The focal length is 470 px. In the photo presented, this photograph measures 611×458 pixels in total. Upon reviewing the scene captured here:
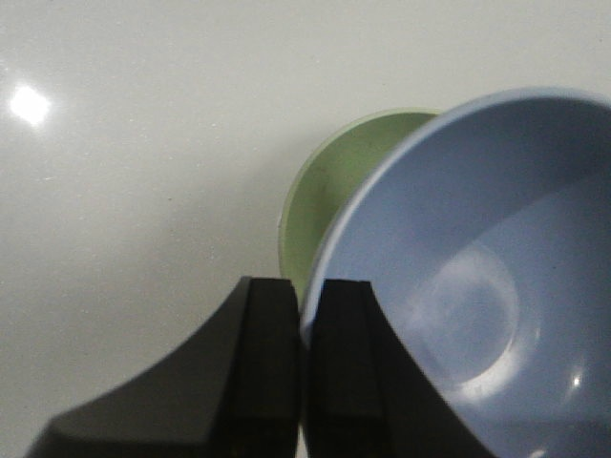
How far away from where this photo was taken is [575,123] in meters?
0.133

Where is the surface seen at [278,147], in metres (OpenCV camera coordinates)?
(-0.017, -0.036, 0.275)

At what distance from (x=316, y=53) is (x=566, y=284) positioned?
0.628 ft

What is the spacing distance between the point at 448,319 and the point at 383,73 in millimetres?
174

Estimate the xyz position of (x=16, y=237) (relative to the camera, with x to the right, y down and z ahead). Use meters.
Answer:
(-0.157, 0.016, 0.256)

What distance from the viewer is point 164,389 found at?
0.070 m

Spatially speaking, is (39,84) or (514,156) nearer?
(514,156)

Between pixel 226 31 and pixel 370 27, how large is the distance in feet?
0.289

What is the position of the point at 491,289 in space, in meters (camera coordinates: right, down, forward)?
(0.064, 0.028, 0.164)

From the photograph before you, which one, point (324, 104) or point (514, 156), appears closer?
point (514, 156)

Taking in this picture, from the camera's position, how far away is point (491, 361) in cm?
16.3

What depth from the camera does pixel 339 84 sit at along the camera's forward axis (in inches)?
11.18

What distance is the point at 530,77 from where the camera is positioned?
0.296 metres

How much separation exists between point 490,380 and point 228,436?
121 millimetres

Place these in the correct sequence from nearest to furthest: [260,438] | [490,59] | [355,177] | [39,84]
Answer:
1. [260,438]
2. [355,177]
3. [39,84]
4. [490,59]

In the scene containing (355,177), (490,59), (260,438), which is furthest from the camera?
(490,59)

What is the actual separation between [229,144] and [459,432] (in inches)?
8.90

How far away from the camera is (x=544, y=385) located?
0.160m

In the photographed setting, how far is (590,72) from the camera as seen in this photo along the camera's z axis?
0.986 feet

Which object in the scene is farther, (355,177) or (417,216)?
(355,177)

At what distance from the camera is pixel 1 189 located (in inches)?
10.16

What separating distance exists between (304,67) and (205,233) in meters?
0.115

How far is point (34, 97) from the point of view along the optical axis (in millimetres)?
266
